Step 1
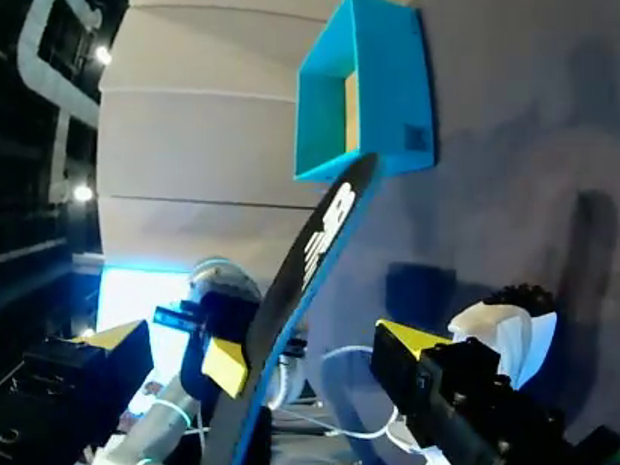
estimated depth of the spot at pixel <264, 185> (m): 1.97
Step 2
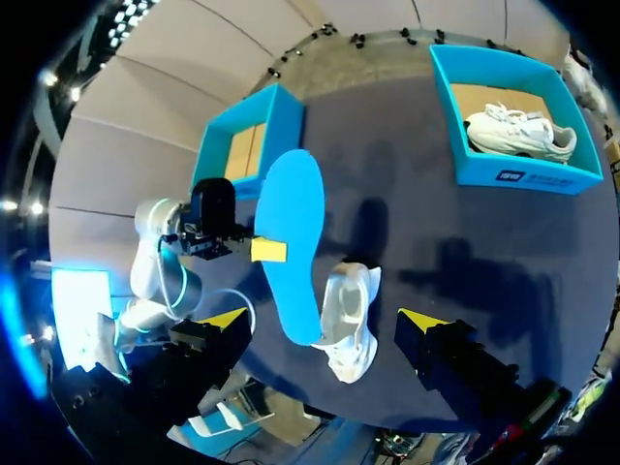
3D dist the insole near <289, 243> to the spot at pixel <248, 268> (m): 0.44
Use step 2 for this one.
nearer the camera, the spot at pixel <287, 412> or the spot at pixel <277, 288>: spot at pixel <277, 288>
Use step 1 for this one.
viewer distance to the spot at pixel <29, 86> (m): 2.83
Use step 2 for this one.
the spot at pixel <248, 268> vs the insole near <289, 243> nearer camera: insole near <289, 243>
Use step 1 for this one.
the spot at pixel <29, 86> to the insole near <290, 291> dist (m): 5.19
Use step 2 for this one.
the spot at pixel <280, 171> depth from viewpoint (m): 0.23
